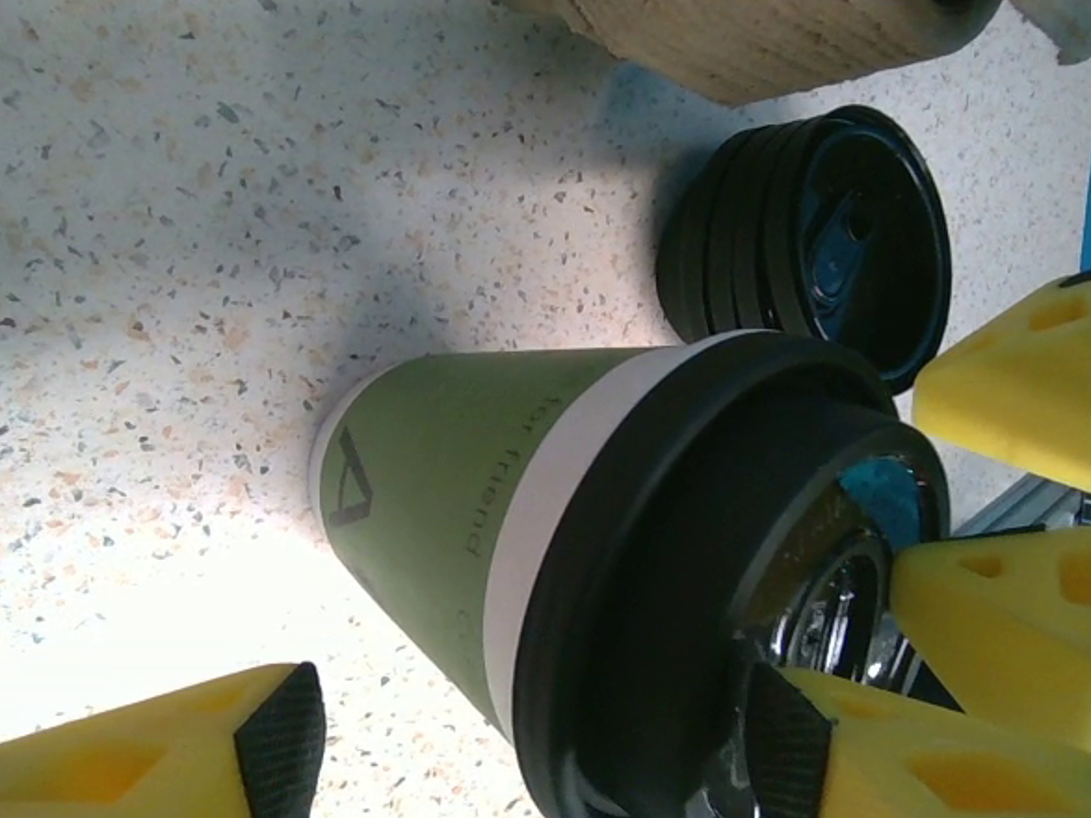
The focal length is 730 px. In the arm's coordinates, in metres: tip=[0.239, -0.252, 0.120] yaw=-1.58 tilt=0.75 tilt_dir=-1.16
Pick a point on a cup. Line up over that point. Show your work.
Cup: pixel (469, 493)
Going straight down, the gripper lands at: (533, 701)
Error right in the image ≈ 0.009 m (measured in the arm's xy plane; from this camera angle, the point appears left of the landing spot)
Error up in the image ≈ 0.021 m
Image right, in the arm's axes = (cos(yaw), sin(yaw)) = (cos(-1.58), sin(-1.58)) = (-0.009, -1.000)
Image up, in the arm's axes = (-sin(yaw), cos(yaw)) = (1.000, -0.009)
Move = error right · image right + error up · image up = 0.009 · (-0.009, -1.000) + 0.021 · (1.000, -0.009) = (0.021, -0.009) m
Target = tip + move = (0.239, -0.252) + (0.021, -0.009) = (0.260, -0.261) m
Length of the move = √(0.021² + (-0.009)²) = 0.023 m
Lined up before moving (within 0.02 m)? 0.023 ≥ 0.02, so no
